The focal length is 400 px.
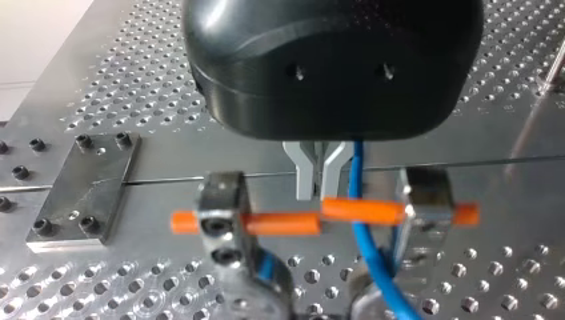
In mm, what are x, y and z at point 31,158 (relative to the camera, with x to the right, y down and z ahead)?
(-198, -11, 314)

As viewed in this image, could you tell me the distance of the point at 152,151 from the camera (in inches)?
12.17

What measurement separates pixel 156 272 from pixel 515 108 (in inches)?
11.16

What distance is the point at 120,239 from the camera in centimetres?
25.6

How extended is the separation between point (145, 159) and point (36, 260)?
0.318 ft

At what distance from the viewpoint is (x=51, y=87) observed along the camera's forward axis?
14.98 inches

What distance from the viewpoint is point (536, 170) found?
10.59 inches

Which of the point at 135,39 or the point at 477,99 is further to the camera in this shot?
the point at 135,39

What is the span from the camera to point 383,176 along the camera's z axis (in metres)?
0.28

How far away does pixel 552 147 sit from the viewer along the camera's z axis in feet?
0.92

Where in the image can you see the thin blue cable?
[363,246]

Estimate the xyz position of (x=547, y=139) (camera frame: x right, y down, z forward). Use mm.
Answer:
(184, -24, 287)

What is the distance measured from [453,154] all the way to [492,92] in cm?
8.2

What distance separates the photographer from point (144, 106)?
350 millimetres

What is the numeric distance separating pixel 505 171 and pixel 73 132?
12.88 inches

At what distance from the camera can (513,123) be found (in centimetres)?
30.2

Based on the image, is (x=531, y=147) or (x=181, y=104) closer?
(x=531, y=147)

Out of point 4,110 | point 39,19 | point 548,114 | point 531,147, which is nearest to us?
point 531,147
